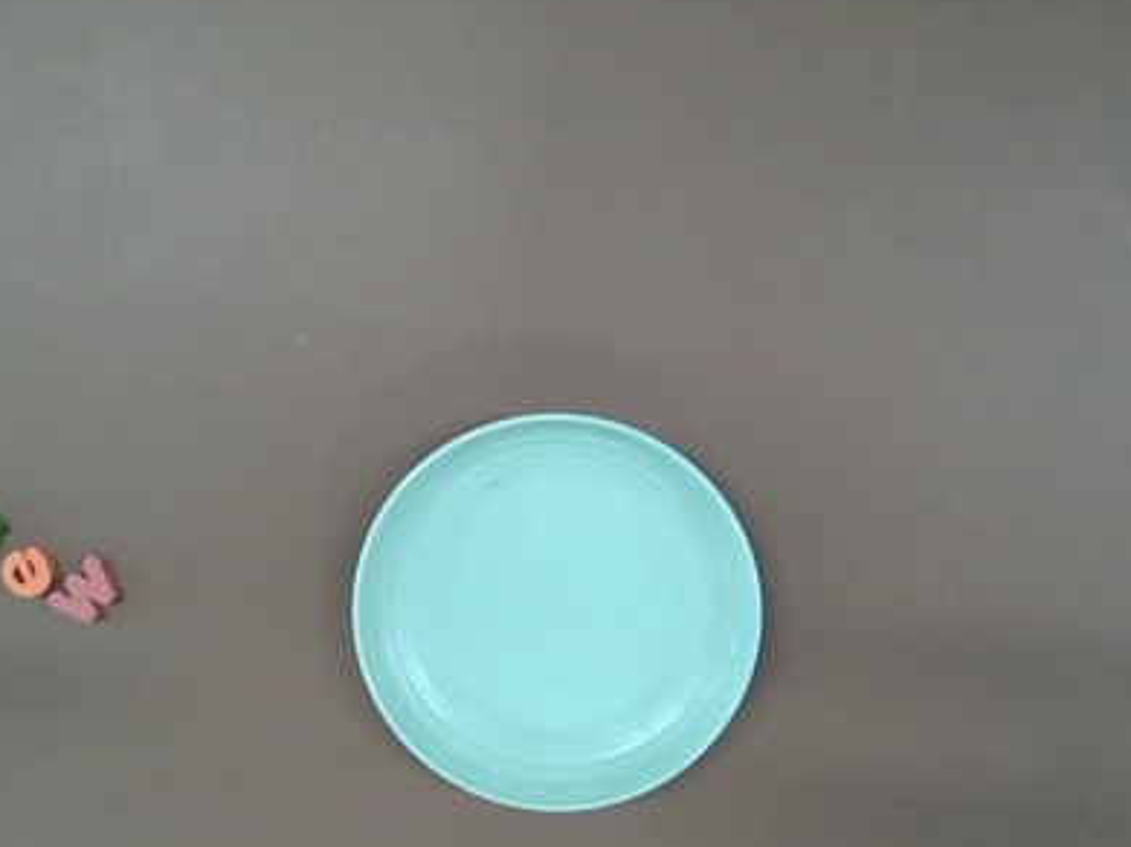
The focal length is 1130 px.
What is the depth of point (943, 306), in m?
0.531
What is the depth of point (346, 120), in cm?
53.0
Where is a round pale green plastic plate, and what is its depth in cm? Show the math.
Location: (555, 596)
Endpoints: (355, 613), (761, 613)
Size in the image = 761 − 355 = 406 px
Physical size ≈ 19.8 cm
Depth = focal length × physical size ÷ size in the image = 1130 × 19.8 ÷ 406 = 55.1 cm
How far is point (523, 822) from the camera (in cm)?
59.2
